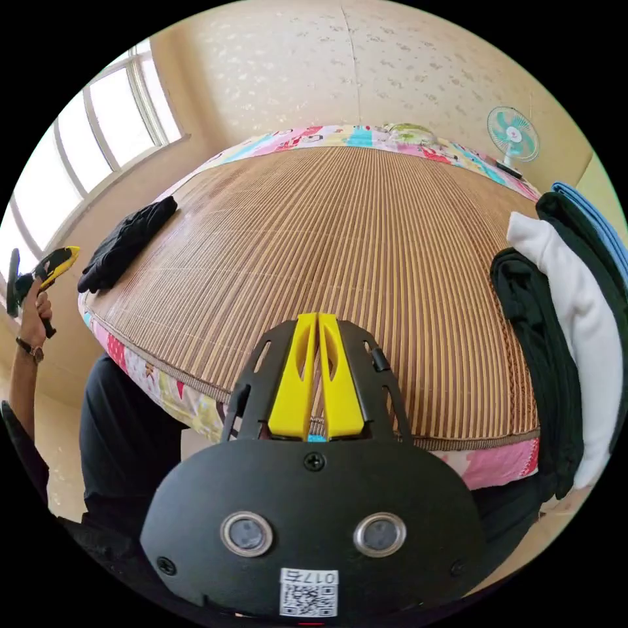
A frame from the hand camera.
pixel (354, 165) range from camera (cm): 38.4
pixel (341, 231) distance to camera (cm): 24.7
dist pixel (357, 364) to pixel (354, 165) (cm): 54.0
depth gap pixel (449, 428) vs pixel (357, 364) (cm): 3.3
